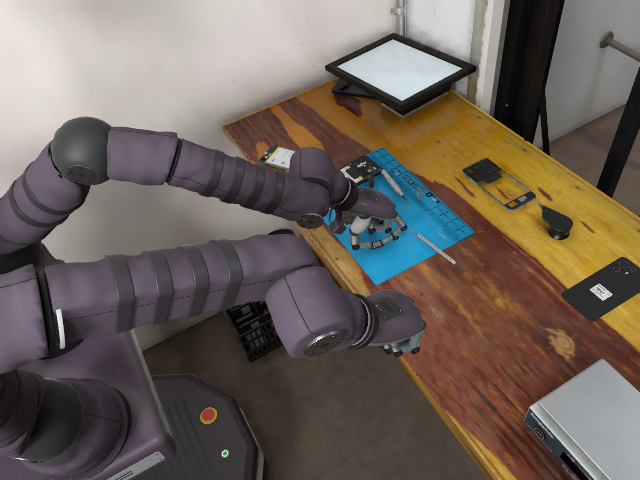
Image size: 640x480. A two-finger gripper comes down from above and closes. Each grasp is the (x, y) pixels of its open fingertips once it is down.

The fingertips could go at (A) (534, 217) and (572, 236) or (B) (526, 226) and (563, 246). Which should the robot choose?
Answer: A

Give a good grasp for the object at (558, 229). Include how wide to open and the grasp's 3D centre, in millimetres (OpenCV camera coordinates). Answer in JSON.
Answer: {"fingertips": [[534, 219], [574, 233]], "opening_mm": 82, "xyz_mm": [482, -28, 1095]}

